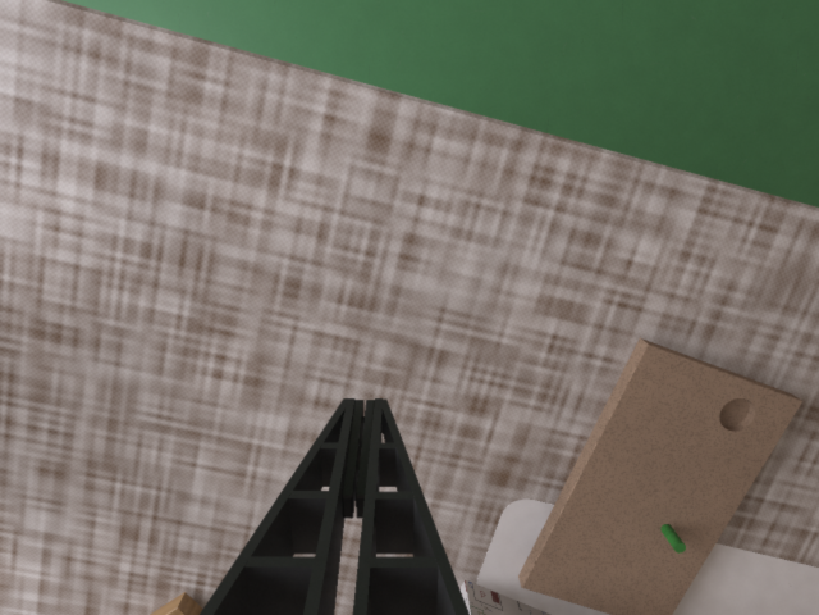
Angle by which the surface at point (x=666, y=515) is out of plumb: 90°
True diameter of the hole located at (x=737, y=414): 1.9 cm
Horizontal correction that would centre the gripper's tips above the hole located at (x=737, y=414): 20.4 cm
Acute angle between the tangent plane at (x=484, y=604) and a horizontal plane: 90°
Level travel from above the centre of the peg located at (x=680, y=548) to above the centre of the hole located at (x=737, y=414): 7.7 cm
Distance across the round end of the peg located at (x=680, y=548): 0.6 cm
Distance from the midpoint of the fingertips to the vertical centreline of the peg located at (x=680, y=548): 21.4 cm
